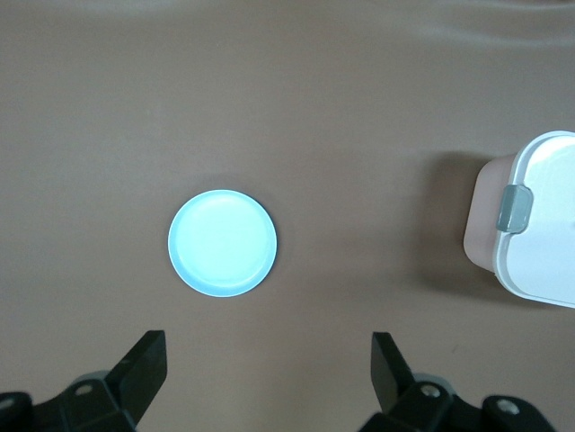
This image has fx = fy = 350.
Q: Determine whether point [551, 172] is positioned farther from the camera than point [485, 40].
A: no
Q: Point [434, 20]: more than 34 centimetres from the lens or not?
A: yes
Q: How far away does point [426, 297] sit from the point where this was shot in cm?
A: It's 63.8 centimetres away.
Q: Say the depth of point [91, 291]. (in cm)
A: Estimated at 61.3 centimetres.
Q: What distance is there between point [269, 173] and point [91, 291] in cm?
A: Around 37.8 centimetres, point to point.
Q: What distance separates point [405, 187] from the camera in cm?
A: Around 62.2 centimetres.
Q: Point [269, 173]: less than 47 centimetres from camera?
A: no
